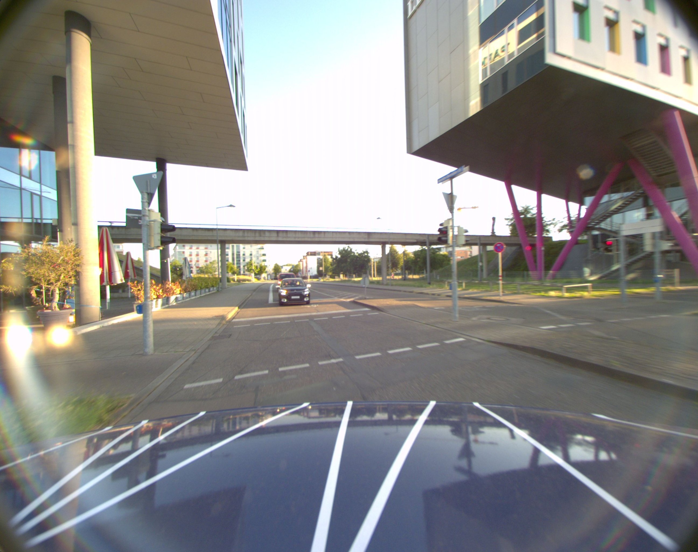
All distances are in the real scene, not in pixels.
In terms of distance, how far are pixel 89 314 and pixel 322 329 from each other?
26.6ft

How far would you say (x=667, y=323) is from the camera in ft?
22.5

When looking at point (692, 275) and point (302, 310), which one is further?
point (692, 275)

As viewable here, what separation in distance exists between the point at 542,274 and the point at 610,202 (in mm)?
11685

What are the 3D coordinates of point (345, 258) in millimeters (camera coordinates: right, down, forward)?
(-1037, -4200, 50388)

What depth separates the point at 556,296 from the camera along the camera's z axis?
14.1 metres

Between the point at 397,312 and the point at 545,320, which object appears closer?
the point at 545,320

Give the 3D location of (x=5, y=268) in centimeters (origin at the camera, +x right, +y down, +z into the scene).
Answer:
(-1290, -38, 916)

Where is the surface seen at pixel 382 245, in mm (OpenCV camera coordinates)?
(4598, -4784, 35061)

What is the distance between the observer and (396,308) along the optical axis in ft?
34.2

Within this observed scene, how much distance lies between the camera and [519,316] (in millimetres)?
8506

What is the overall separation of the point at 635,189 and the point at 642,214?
21.4 feet

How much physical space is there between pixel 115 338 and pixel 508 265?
166 feet

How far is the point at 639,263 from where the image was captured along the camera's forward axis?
27564 mm

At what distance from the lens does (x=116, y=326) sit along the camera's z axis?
28.3 ft

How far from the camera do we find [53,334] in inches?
300

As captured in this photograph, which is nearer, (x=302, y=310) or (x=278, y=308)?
(x=302, y=310)

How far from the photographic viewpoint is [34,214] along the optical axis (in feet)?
49.8

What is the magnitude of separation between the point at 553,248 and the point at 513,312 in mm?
38962

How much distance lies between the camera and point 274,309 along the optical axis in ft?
42.2

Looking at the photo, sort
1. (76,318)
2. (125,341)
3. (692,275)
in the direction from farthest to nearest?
(692,275) → (76,318) → (125,341)

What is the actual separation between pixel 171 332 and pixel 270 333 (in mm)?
3171

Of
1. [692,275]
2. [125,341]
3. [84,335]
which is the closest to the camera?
[125,341]
